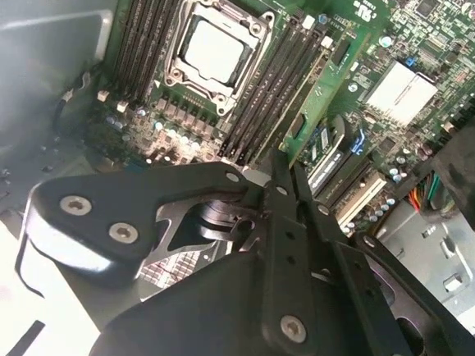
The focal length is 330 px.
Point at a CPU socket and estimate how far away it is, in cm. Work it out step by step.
Pixel: (219, 45)
Opposite edges: (173, 40), (256, 67)
Size in pixels = sqrt((256 - 173)^2 + (67 - 40)^2) = 87 px
Physical size: about 7.7 cm
Distance from the camera = focal length * physical size / size in pixels = 330 * 7.7 / 87 = 29.2 cm
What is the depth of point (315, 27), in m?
0.264
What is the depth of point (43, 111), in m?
0.264
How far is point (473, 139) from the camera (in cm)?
25.1
